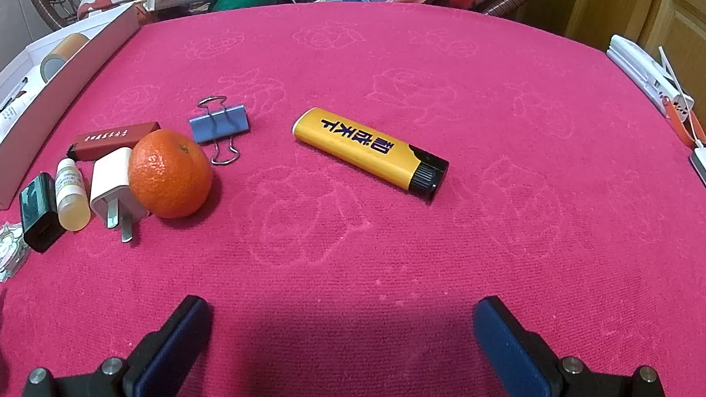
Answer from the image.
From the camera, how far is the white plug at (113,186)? Somewhere near 11.5 centimeters.
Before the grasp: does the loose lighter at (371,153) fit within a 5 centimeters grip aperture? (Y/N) Y
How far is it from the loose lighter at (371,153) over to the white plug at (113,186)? Close to 12.1 centimeters.
